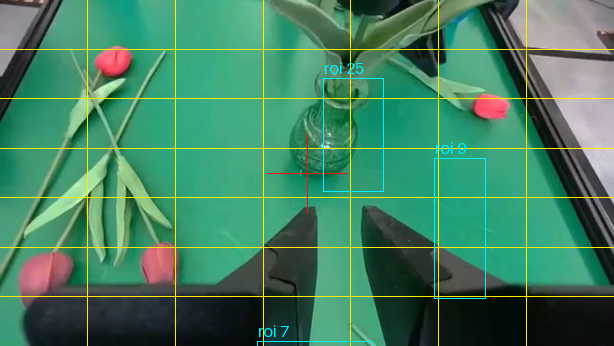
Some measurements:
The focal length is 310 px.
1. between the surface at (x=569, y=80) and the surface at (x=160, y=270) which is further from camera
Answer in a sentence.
Comparing how far the surface at (x=569, y=80) and the surface at (x=160, y=270) are from the camera, the farther is the surface at (x=569, y=80).
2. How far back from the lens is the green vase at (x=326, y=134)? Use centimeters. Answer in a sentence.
Along the camera's viewing axis, the green vase at (x=326, y=134) is 32cm out.
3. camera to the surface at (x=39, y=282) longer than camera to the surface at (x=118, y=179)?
no
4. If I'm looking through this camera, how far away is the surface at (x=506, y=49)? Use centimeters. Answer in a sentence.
In this image, the depth of the surface at (x=506, y=49) is roughly 55cm.
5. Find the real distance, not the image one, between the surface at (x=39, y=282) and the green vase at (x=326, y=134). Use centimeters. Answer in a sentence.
The direct distance between the surface at (x=39, y=282) and the green vase at (x=326, y=134) works out to 28cm.
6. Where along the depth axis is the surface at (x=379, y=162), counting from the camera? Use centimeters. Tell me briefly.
Measured from the camera, the surface at (x=379, y=162) is 41cm away.
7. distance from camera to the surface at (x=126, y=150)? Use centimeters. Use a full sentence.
The distance between the camera and the surface at (x=126, y=150) comes out to 36cm.
